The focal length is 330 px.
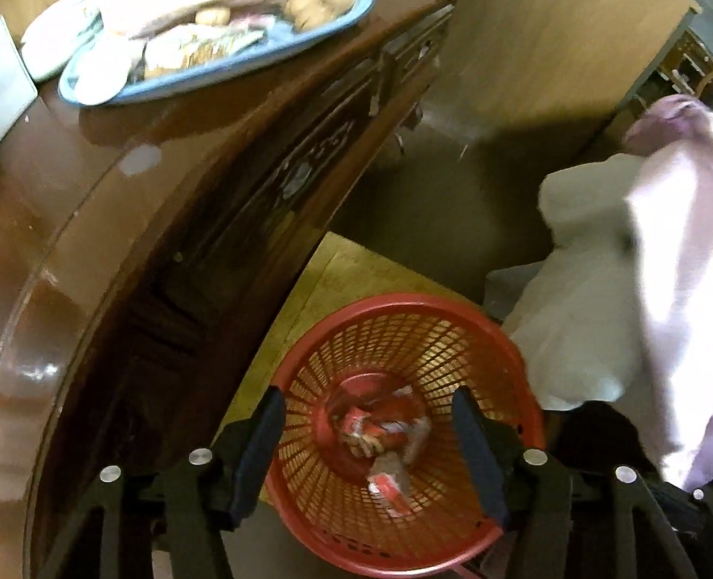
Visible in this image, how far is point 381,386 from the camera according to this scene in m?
0.324

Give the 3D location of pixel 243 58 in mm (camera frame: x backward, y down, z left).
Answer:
(-165, -150, 74)

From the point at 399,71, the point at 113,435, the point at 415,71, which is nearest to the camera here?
the point at 113,435

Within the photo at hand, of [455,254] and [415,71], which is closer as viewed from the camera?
[415,71]

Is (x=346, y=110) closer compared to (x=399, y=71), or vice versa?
(x=346, y=110)

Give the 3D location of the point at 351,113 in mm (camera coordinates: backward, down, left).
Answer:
(-329, -195, 7)

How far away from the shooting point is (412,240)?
2.166 feet

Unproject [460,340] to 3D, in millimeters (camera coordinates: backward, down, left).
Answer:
(-263, 42, -87)

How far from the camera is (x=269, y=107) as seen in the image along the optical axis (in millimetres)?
190

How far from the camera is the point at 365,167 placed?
49.5 centimetres

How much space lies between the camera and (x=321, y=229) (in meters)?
0.445

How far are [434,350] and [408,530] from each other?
0.166 metres

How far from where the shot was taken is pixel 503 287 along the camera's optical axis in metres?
0.401

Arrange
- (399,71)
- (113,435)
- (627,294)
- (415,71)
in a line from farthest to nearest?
(415,71) → (399,71) → (113,435) → (627,294)

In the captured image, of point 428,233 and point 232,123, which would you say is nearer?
point 232,123

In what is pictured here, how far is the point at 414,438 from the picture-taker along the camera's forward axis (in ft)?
1.003

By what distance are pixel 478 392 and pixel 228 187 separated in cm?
26.9

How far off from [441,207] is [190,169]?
0.612 m

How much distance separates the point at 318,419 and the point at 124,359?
189 millimetres

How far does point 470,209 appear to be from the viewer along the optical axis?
70.1cm

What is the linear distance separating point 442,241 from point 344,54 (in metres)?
0.485

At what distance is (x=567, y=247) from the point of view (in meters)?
0.249
